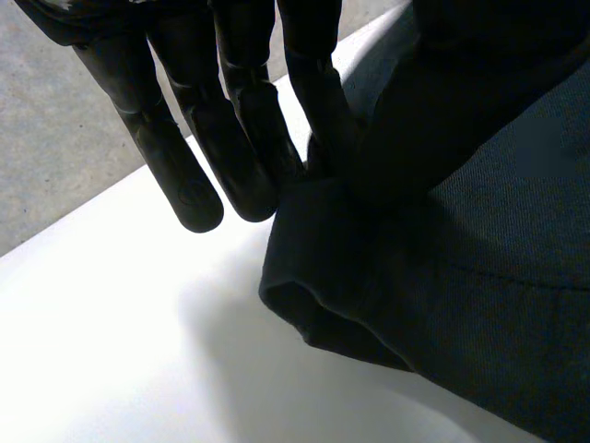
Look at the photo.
Operator: Say the depth of point (2, 161). [millimetres] A rough figure will do. Just the number.
Robot: 450
Operator: What is the depth value of point (1, 185)? [millimetres] A rough figure will do. Just the number.
Robot: 454
Operator: I'd like the distance from the camera to point (62, 309). [millimetres] A rough figure will do. Just the number.
Robot: 306
Operator: If you stretched a string from point (249, 400) straight to point (96, 303), how long would it be? [millimetres] A rough figure will do. Just the number.
Robot: 176
